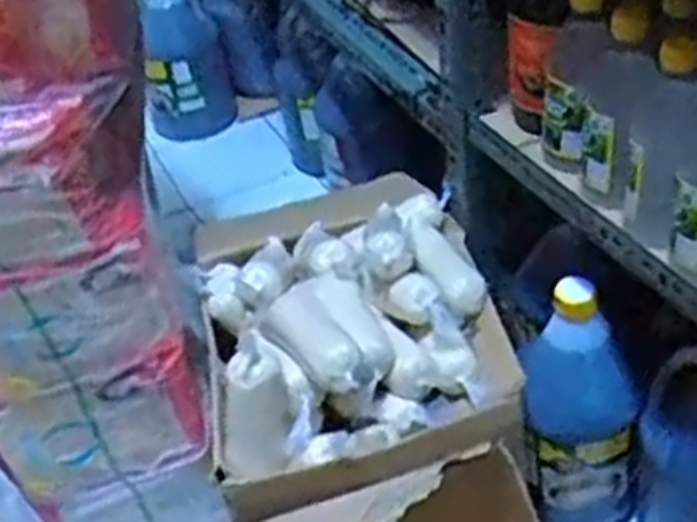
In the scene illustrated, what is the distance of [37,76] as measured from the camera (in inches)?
33.68

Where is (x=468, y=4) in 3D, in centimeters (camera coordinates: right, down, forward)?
(11.4, -24.5, 97.5)

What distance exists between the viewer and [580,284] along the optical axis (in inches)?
37.26

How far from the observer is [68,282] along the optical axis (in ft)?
3.036

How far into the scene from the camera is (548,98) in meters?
0.919

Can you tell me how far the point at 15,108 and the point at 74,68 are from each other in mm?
79

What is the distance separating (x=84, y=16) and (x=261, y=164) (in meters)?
0.936

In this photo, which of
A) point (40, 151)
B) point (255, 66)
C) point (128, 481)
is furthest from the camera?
point (255, 66)

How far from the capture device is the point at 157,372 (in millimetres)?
991

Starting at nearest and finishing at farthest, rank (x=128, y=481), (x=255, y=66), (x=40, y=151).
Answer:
(x=40, y=151) → (x=128, y=481) → (x=255, y=66)

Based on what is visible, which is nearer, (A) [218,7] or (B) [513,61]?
(B) [513,61]

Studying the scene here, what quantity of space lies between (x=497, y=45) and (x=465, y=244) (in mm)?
234

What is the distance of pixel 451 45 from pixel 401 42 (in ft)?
0.645

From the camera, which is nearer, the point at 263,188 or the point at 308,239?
the point at 308,239

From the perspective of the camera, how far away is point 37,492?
102.5 cm

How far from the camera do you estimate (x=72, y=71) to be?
2.912 feet

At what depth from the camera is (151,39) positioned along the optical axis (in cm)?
178.2

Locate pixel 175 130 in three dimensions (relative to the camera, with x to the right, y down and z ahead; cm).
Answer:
(-30.4, -23.2, 186.7)

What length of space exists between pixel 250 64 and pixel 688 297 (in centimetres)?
115.5

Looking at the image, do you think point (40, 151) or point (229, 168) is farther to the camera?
point (229, 168)

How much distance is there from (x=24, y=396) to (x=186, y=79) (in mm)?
894

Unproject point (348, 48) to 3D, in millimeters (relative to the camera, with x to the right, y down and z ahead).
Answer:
(0, -270, 1314)

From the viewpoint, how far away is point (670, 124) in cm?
75.8
